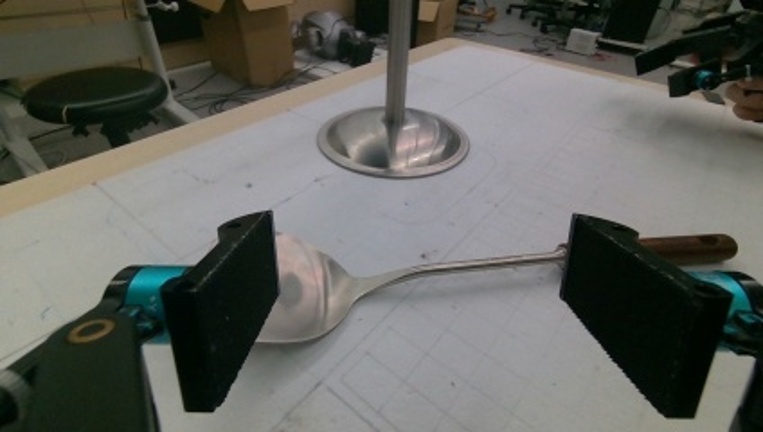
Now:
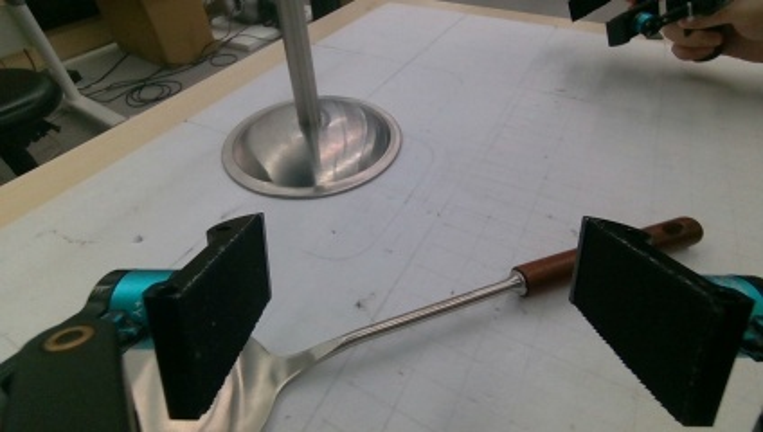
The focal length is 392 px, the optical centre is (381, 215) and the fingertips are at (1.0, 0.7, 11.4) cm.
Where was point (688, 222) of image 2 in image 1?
[724, 238]
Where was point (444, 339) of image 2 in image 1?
[493, 290]
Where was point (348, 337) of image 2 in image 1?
[413, 269]
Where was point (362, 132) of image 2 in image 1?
[434, 137]
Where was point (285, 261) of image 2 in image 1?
[364, 217]
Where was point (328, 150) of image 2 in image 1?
[404, 145]
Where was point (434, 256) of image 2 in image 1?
[490, 233]
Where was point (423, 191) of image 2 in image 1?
[484, 187]
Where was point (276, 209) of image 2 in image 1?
[359, 181]
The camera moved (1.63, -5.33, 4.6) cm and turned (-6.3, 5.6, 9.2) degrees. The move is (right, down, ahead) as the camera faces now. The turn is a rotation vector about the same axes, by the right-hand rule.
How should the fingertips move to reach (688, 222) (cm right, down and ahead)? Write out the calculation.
In image 1: (724, 238)
Lens distortion: small
Without the rotation = (724, 238) rotated by (6.3, -5.6, -9.2) degrees = (660, 146)
Disparity in y = 146 - 222 = -76 px
Pixels from centre = 146 - 215 = -69 px
Depth = (focal length * move down - pixels from centre * move ahead) / disparity = (392 * (-5.33) - (-69) * 4.6) / (-76) = (-2089.36 - (-317.4)) / (-76) = -1771.96 / (-76) = 23.3 cm
Right of the camera ≈ 18.4 cm
Down from the camera ≈ 0.4 cm
Offset = (right, down, depth) - fingertips = (18.4, 0.4, 23.3) - (1.0, 0.7, 11.4) = (17.4, -0.3, 11.9) cm
Is that point where the fingertips would close? no
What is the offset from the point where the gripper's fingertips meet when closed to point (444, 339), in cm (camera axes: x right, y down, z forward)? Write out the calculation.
In image 1: (493, 290)
Lens distortion: small
Without the rotation = (493, 290) rotated by (6.3, -5.6, -9.2) degrees = (458, 230)
Disparity in y = 230 - 339 = -109 px
Pixels from centre = 230 - 215 = 15 px
Depth = (focal length * move down - pixels from centre * move ahead) / disparity = (392 * (-5.33) - 15 * 4.6) / (-109) = (-2089.36 - 69) / (-109) = -2158.36 / (-109) = 19.8 cm
Right of the camera = (x - centre x) * depth / focal length = (444 - 381) * 19.8 / 392 = 3.2 cm
Down from the camera = (y - centre y) * depth / focal length = (339 - 215) * 19.8 / 392 = 6.3 cm
Offset = (right, down, depth) - fingertips = (3.2, 6.3, 19.8) - (1.0, 0.7, 11.4) = (2.2, 5.6, 8.4) cm
Is that point where the fingertips would close? no
